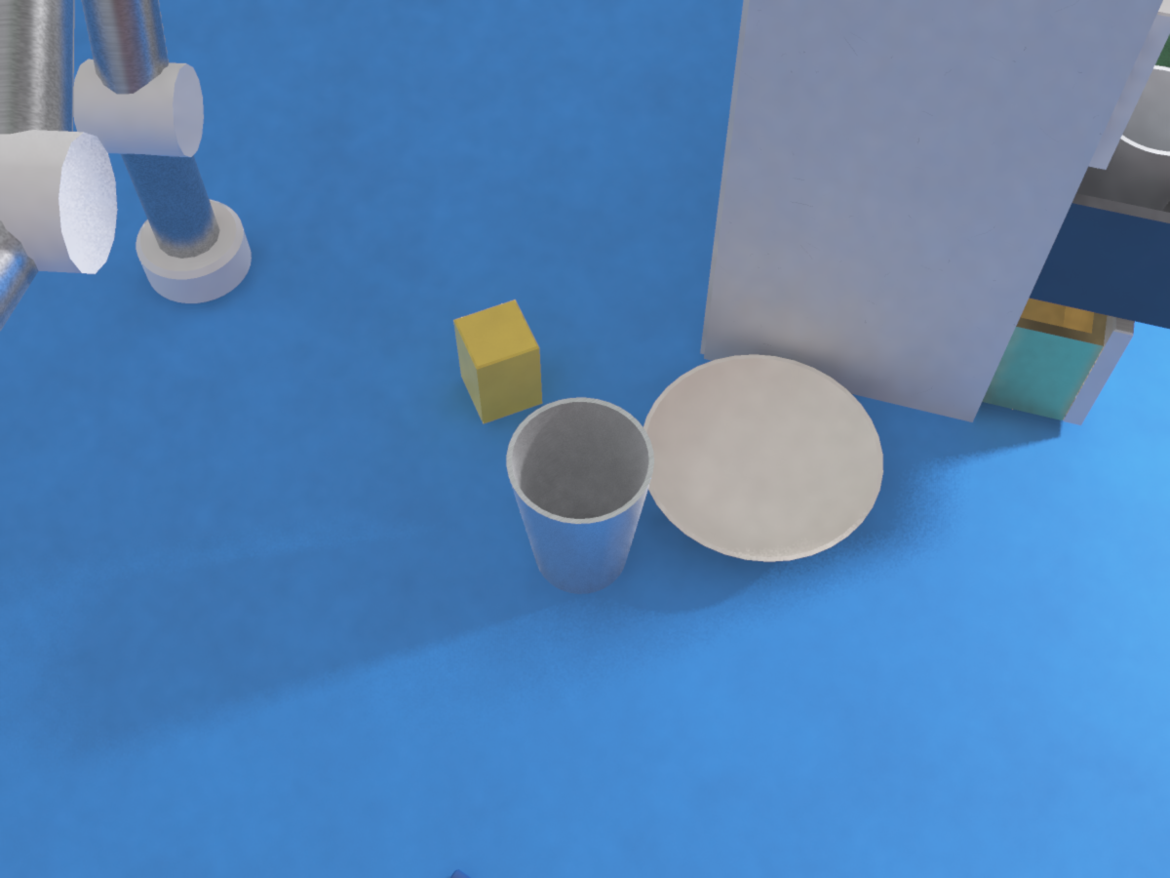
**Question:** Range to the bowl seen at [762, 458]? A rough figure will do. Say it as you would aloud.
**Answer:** Eighty-eight centimetres

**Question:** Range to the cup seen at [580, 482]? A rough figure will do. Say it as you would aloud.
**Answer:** Eighty-three centimetres

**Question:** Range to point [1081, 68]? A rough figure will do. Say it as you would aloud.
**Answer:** Sixty-four centimetres

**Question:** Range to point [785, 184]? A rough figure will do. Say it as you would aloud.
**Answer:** Seventy-seven centimetres

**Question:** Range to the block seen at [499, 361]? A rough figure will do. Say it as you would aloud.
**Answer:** Eighty-five centimetres

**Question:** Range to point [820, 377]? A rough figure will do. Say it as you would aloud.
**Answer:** Eighty-eight centimetres

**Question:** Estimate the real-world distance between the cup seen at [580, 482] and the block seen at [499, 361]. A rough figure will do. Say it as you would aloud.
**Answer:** Nine centimetres

